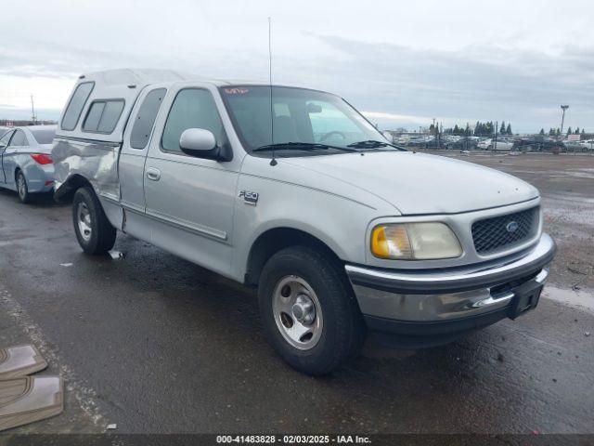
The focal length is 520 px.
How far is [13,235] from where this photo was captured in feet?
24.2

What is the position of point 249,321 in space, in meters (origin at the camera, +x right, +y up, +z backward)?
(-0.40, -0.83, -4.31)

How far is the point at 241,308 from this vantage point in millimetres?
4605

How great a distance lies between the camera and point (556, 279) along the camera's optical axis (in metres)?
5.48

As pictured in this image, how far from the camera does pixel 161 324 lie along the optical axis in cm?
422

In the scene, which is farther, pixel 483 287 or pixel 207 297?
pixel 207 297

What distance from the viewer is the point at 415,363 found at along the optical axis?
143 inches

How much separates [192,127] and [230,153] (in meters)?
0.73

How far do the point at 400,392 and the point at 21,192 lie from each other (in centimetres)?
926

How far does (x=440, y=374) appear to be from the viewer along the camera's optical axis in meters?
3.48

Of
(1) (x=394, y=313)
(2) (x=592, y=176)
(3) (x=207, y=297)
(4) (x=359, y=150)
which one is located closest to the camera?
(1) (x=394, y=313)

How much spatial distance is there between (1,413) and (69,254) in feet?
11.7

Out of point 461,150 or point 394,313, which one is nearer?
point 394,313

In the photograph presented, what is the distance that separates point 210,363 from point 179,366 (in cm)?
21

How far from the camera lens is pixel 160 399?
3119 mm

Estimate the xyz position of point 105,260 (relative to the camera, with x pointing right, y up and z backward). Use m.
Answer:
(-2.25, -0.44, -6.05)

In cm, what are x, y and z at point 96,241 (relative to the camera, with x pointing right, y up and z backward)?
(-232, -21, -594)

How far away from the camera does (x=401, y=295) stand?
2834mm

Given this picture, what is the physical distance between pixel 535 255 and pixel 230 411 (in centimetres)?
218

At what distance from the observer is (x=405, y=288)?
9.21 feet

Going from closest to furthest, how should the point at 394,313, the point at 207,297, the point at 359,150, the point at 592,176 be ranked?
the point at 394,313, the point at 359,150, the point at 207,297, the point at 592,176

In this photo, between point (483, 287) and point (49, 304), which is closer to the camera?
point (483, 287)

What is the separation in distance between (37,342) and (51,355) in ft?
0.97
